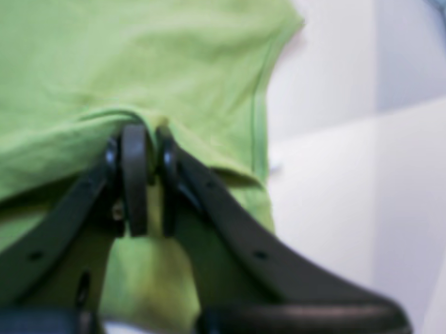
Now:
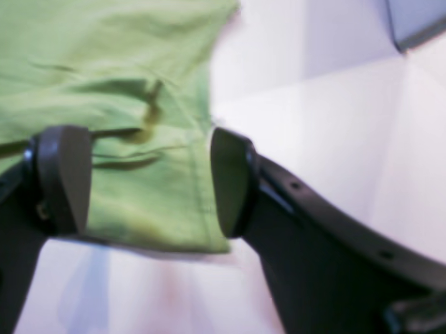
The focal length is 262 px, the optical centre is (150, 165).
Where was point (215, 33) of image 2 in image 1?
[273, 56]
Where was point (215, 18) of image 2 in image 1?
[274, 37]
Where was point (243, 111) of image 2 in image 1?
[307, 155]
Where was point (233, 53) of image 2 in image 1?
[295, 80]
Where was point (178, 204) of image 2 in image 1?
hidden
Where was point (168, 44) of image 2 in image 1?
[216, 69]
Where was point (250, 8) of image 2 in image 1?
[316, 25]
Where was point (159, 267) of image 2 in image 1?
out of view
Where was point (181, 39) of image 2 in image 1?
[232, 63]
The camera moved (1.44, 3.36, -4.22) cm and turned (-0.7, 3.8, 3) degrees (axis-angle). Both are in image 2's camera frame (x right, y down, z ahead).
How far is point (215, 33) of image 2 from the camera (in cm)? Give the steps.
Match in image 1: (273, 56)
Lens distortion: small
Corrected for the turn = (273, 56) rotated by (0.7, -3.8, -3) degrees = (247, 50)
Parallax in x = 247 − 215 = 32 px
Pixels from centre = 247 − 150 = 97 px
Depth = (focal length × move right − pixels from centre × move ahead) / parallax = (262 × 1.44 − 97 × (-4.22)) / 32 = (377.28 − (-409.34)) / 32 = 786.62 / 32 = 24.6 cm
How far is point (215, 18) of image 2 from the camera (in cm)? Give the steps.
Match in image 1: (274, 37)
Lens distortion: small
Corrected for the turn = (274, 37) rotated by (0.7, -3.8, -3) degrees = (247, 31)
Parallax in x = 247 − 215 = 32 px
Pixels from centre = 247 − 150 = 97 px
Depth = (focal length × move right − pixels from centre × move ahead) / parallax = (262 × 1.44 − 97 × (-4.22)) / 32 = (377.28 − (-409.34)) / 32 = 786.62 / 32 = 24.6 cm
